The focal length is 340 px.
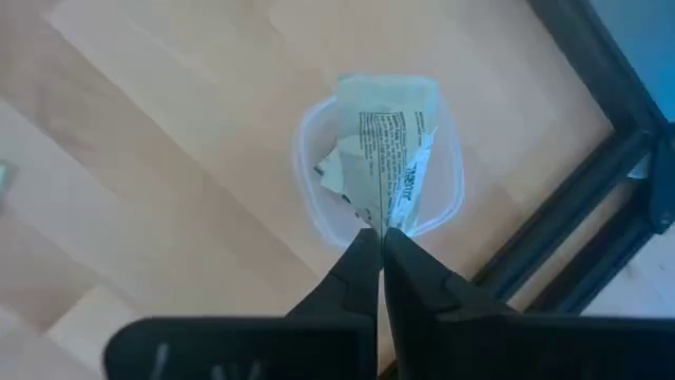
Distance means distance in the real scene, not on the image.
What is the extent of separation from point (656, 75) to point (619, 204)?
94mm

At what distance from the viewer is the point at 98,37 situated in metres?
0.187

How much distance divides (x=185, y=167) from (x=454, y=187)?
0.172m

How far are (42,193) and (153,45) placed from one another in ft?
0.333

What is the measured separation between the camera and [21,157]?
18.3cm

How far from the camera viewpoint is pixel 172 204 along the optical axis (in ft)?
0.646

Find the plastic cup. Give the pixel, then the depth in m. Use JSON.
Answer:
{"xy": [315, 206], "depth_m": 0.210}

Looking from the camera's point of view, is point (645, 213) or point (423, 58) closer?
point (423, 58)

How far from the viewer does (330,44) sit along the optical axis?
7.98 inches

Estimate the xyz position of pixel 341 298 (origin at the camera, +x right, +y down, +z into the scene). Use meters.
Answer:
(0.001, 0.020, 0.062)

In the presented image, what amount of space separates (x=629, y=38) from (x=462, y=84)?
12.4 cm

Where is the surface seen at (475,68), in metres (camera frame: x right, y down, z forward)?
(0.089, -0.078, 0.219)

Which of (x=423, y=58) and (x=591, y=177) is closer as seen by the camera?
(x=423, y=58)

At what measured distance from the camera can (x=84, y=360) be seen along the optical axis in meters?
0.197

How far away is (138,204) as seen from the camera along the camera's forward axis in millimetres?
194

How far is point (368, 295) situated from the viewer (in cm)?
6.3

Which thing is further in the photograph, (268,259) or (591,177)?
(591,177)

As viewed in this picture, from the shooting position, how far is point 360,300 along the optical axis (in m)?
0.061
